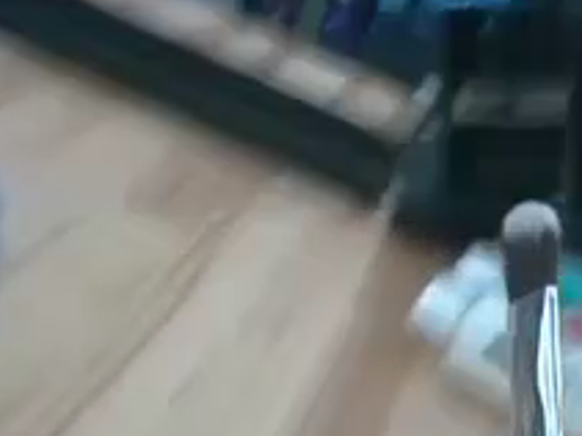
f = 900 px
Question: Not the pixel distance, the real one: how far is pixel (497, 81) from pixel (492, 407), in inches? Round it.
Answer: About 9 in.

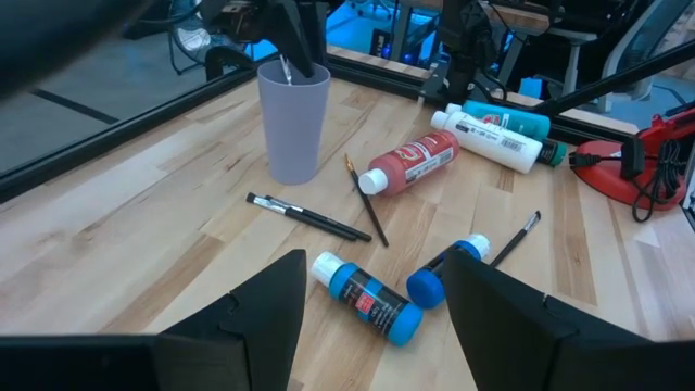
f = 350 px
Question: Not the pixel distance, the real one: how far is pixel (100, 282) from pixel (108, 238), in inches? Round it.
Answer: About 2 in.

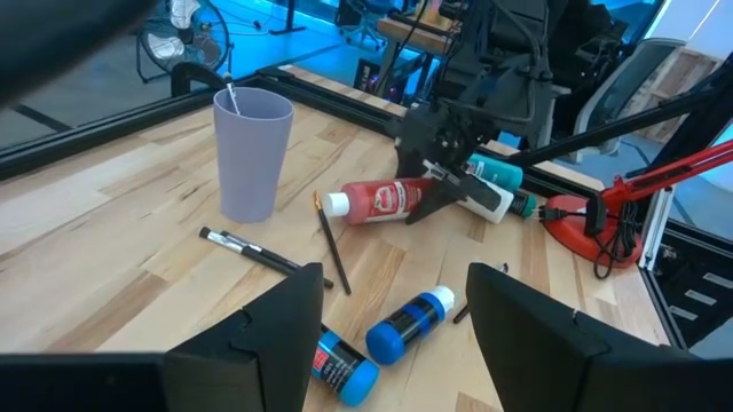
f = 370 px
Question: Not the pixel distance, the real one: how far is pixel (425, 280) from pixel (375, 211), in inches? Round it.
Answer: About 4 in.

